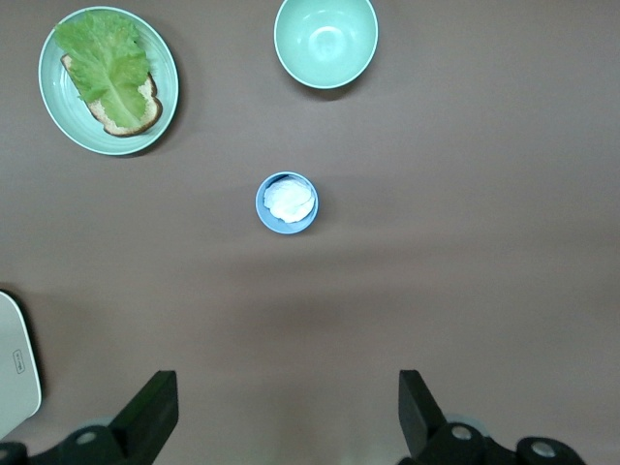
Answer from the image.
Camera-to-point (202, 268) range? 0.596 m
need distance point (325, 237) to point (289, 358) 0.212 m
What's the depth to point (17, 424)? 0.597 m
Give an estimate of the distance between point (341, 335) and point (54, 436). 0.542 m
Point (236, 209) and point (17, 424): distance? 0.493 m
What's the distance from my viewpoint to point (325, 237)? 0.582 m
